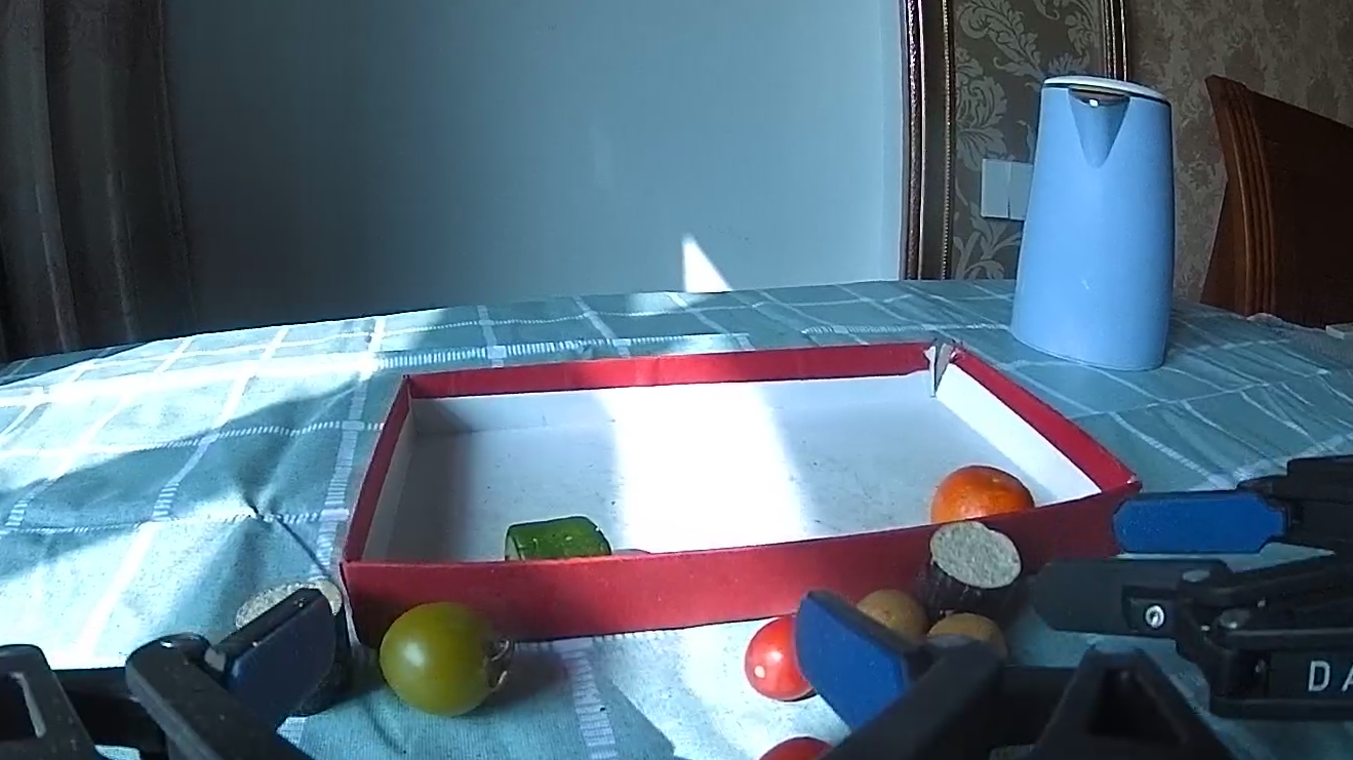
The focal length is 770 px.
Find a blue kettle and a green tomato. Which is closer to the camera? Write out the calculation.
Blue kettle: pixel (1096, 225), depth ~ 47.8 cm
Green tomato: pixel (441, 657), depth ~ 20.3 cm
Comparison: 20.3 < 47.8
Answer: green tomato
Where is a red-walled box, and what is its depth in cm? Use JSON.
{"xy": [731, 589], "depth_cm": 24.1}
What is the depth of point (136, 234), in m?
1.15
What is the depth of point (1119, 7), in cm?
84.6
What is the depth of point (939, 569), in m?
0.22
